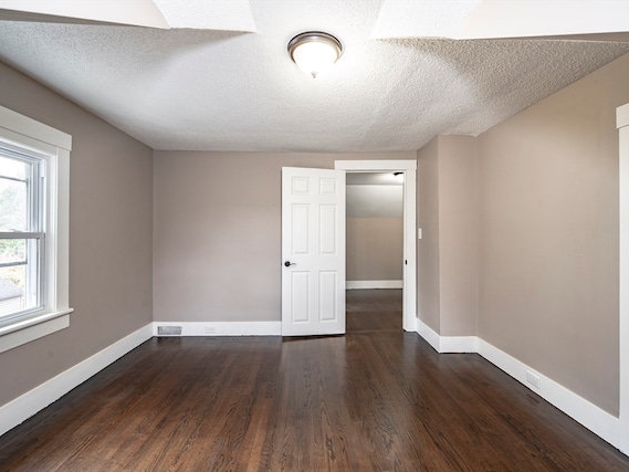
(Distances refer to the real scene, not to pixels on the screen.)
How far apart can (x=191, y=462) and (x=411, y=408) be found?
4.83ft

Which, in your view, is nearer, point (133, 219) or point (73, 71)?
point (73, 71)

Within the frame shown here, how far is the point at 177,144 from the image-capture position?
3.59m

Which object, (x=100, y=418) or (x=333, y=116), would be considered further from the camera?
(x=333, y=116)

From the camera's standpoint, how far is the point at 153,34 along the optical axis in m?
1.63

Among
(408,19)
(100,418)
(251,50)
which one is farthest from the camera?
(100,418)

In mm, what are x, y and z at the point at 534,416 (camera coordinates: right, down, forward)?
(1535, 1255, 2069)

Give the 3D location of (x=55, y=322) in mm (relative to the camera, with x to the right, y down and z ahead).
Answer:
(-1962, 655, 2320)

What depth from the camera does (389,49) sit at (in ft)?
5.66

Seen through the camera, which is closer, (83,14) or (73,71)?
(83,14)

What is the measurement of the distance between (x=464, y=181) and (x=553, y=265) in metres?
1.30

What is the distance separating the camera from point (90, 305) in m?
2.74

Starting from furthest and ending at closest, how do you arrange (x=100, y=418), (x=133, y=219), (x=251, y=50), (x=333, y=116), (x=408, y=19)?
(x=133, y=219) → (x=333, y=116) → (x=100, y=418) → (x=251, y=50) → (x=408, y=19)

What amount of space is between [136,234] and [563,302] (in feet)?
13.5

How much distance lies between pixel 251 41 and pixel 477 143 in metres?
2.60

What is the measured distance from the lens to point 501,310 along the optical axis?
9.30 feet

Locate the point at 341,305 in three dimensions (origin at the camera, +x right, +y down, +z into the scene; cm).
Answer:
(35, 90, 387)

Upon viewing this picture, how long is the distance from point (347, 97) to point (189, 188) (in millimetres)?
2450

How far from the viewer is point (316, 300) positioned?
3.83 meters

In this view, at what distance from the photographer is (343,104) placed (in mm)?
2451

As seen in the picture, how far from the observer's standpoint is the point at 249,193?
3898 mm

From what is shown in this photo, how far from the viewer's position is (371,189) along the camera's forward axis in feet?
23.7

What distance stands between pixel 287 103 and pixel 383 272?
18.6 feet
